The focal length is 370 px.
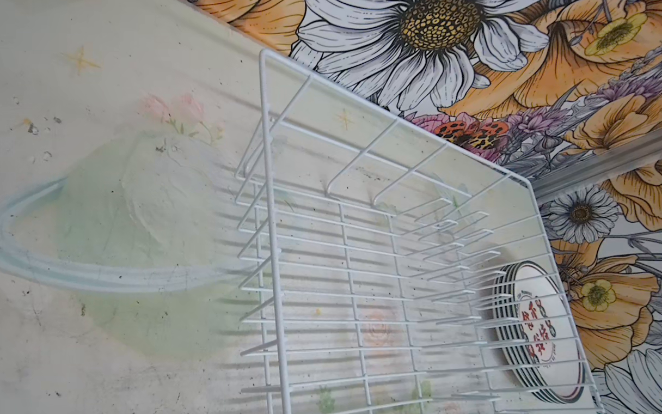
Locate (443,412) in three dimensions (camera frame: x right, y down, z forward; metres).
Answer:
(0.133, 0.232, 0.445)

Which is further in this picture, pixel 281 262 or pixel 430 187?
pixel 430 187

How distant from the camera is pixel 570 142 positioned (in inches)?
31.97

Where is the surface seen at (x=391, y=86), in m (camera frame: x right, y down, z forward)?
(0.088, -0.173, 0.610)

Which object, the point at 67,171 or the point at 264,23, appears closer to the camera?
the point at 67,171

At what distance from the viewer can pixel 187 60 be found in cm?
38.2

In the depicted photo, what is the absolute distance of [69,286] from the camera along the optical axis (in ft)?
0.765

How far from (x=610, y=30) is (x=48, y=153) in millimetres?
689

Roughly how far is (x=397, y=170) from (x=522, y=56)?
0.232 meters

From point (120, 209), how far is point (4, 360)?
0.123 m

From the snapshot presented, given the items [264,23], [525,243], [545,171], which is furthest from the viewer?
[545,171]

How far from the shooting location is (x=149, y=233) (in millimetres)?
286

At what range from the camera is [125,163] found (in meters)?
0.296

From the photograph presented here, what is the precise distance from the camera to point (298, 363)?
0.335 metres

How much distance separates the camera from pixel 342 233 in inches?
17.42

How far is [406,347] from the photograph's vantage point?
0.442 metres

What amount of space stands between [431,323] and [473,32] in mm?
366

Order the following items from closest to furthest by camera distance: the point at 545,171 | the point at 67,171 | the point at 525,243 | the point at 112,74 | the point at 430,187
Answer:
the point at 67,171, the point at 112,74, the point at 430,187, the point at 525,243, the point at 545,171

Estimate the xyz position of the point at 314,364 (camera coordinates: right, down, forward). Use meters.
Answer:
(-0.018, 0.144, 0.347)

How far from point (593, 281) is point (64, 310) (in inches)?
37.71

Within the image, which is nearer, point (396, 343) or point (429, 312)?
point (396, 343)

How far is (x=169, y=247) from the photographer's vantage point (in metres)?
0.294

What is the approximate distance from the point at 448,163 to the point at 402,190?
169 millimetres
